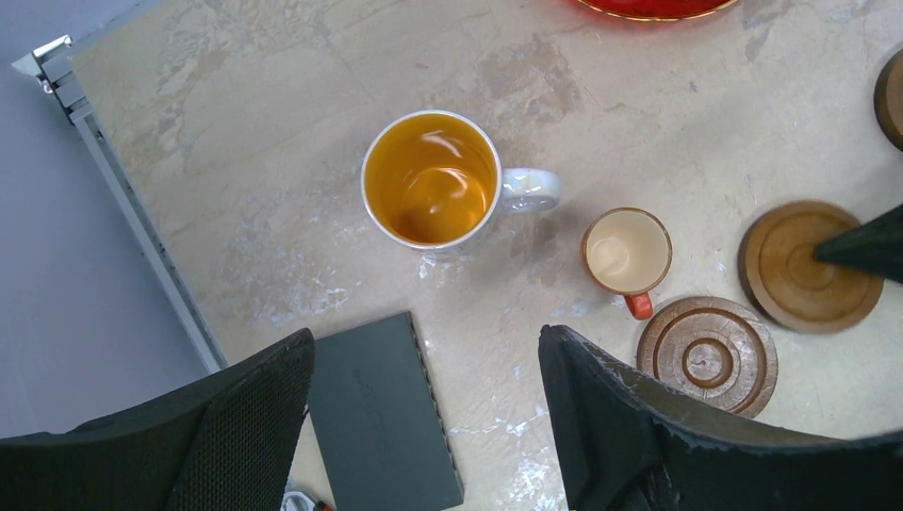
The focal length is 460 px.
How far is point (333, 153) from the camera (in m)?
0.41
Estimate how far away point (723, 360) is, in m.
0.37
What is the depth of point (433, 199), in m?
0.40
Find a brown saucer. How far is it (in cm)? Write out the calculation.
Location: (817, 297)
Edges: (782, 207), (832, 331)
Size in the image = sqrt((832 - 782)^2 + (331 - 207)^2) = 134 px
Real size: about 10.6 cm
Depth = focal length * real size / size in the image = 460 * 10.6 / 134 = 36.4 cm
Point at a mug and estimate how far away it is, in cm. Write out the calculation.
Location: (625, 249)
Edges: (595, 222), (660, 281)
Size in the image = sqrt((660 - 595)^2 + (281 - 222)^2) = 88 px
Real size: about 6.4 cm
Depth = focal length * real size / size in the image = 460 * 6.4 / 88 = 33.5 cm
